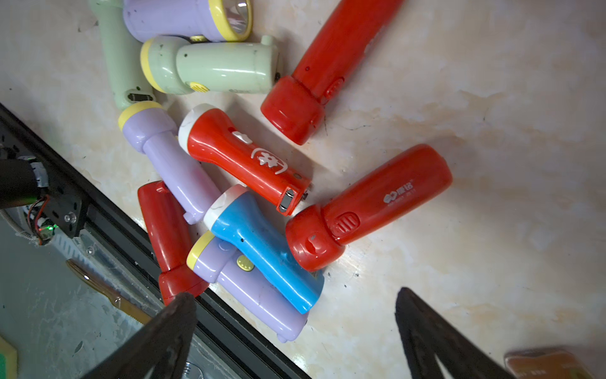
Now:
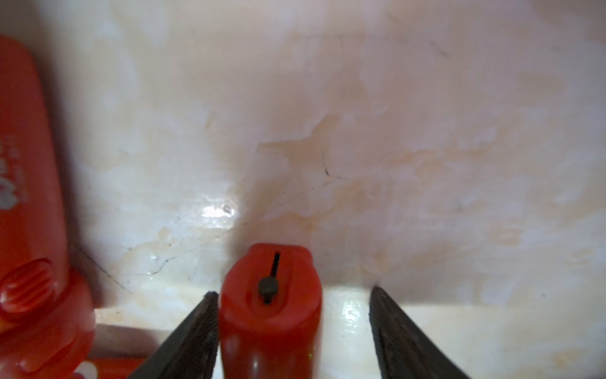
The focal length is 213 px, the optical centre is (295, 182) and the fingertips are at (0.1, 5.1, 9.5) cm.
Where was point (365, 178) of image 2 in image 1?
[502, 130]
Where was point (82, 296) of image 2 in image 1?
[311, 124]
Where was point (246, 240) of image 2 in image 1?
[417, 135]
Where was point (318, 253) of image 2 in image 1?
[451, 162]
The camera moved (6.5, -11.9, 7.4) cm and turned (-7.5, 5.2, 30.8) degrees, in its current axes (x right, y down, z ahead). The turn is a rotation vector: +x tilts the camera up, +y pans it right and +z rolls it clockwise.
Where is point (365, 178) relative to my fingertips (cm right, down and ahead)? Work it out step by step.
Match in image 1: (502, 130)
Lens distortion: small
With the camera's turn undone = (502, 130) rotated by (7.5, -5.2, -30.8) degrees = (420, 10)
Parallax in y = 10 − 178 = -168 px
Pixels from centre = 10 − 182 = -172 px
Depth = (focal length × move down − pixels from centre × move ahead) / parallax = (213 × (-11.9) − (-172) × 7.4) / (-168) = (-2534.7 − (-1272.8)) / (-168) = -1261.9 / (-168) = 7.5 cm
Right of the camera = (x − centre x) × depth / focal length = (365 − 295) × 7.5 / 213 = 2.5 cm
Down from the camera = (y − centre y) × depth / focal length = (178 − 182) × 7.5 / 213 = -0.1 cm
Offset = (right, down, depth) − fingertips = (2.5, -0.1, 7.5) − (0.1, 5.1, 9.5) = (2.4, -5.2, -2.0) cm
Between the fingers? no
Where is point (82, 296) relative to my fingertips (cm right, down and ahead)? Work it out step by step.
Match in image 1: (311, 124)
Lens distortion: small
With the camera's turn undone = (311, 124) rotated by (7.5, -5.2, -30.8) degrees = (252, 99)
Parallax in y = 99 − 296 = -197 px
Pixels from centre = 99 − 182 = -83 px
Depth = (focal length × move down − pixels from centre × move ahead) / parallax = (213 × (-11.9) − (-83) × 7.4) / (-197) = (-2534.7 − (-614.2)) / (-197) = -1920.5 / (-197) = 9.7 cm
Right of the camera ≈ -9.7 cm
Down from the camera ≈ 4.9 cm
Offset = (right, down, depth) − fingertips = (-9.7, 4.9, 9.7) − (0.1, 5.1, 9.5) = (-9.8, -0.2, 0.2) cm
Between the fingers? no
